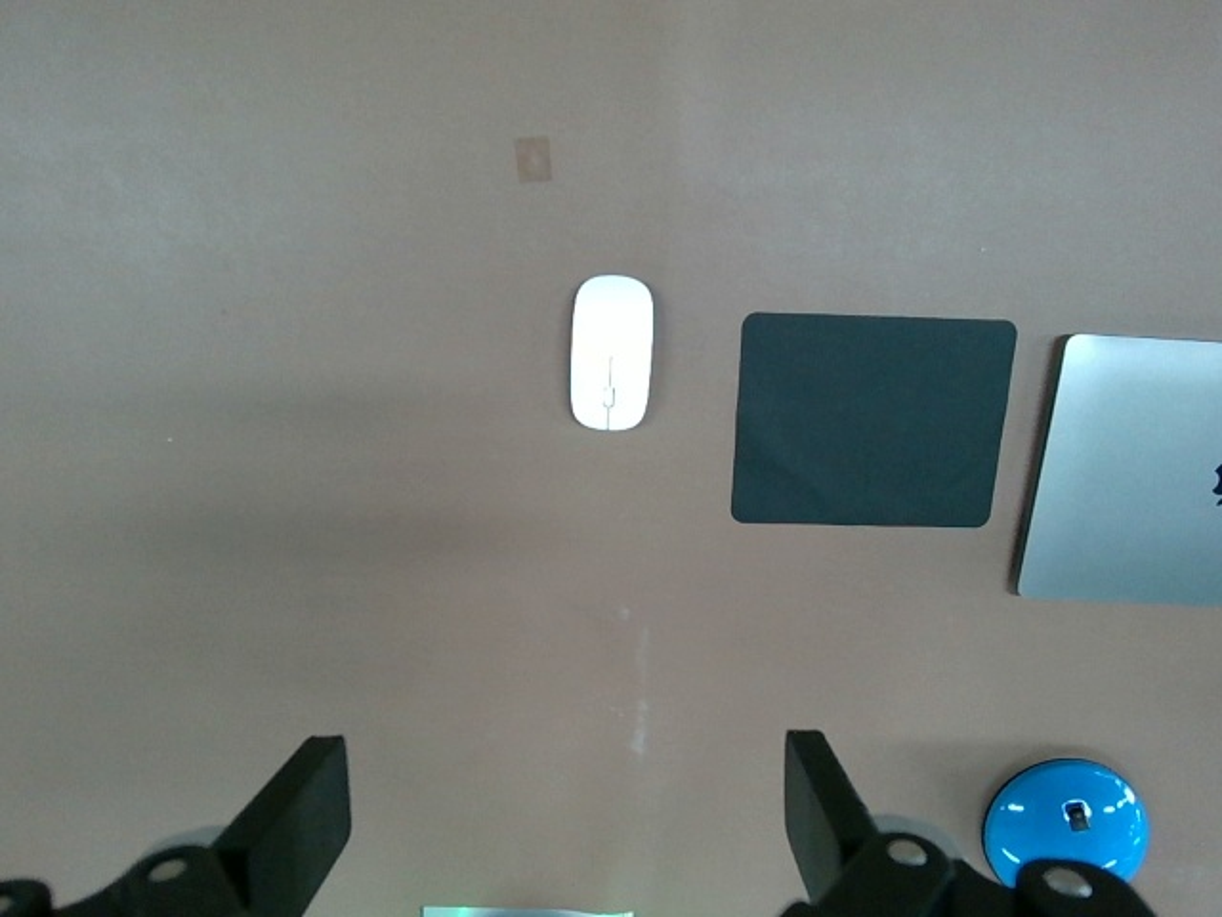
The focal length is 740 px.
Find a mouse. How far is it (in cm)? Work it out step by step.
Position in the image: (613, 310)
Endpoints: (611, 276), (611, 430)
Span in pixels = 430 − 276 = 154 px
Actual span ≈ 11.3 cm
Depth = focal length × actual span / span in pixels = 740 × 11.3 / 154 = 54.3 cm
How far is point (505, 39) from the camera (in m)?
0.502
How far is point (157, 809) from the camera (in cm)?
64.0
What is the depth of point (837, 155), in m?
0.524
